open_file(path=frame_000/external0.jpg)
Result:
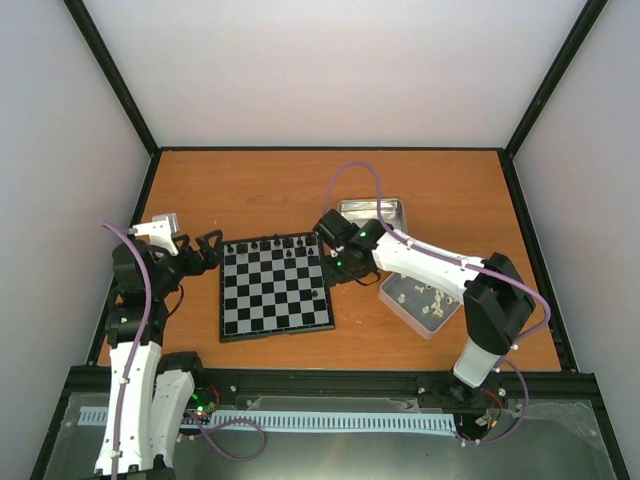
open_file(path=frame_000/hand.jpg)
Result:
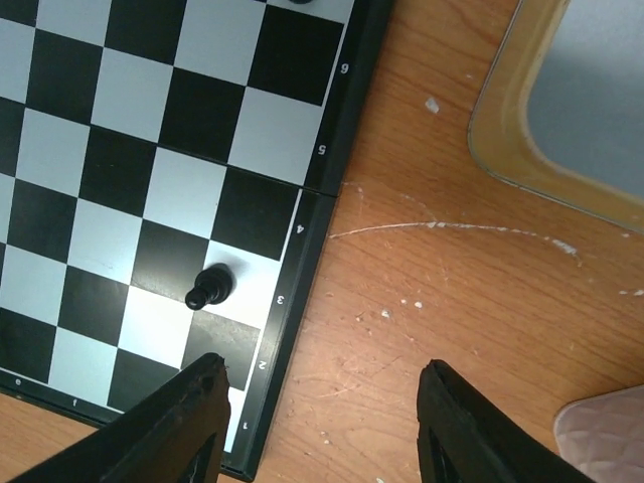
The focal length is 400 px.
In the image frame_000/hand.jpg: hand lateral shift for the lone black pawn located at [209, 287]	4.8cm to the left
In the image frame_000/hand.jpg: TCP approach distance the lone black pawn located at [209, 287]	6.3cm
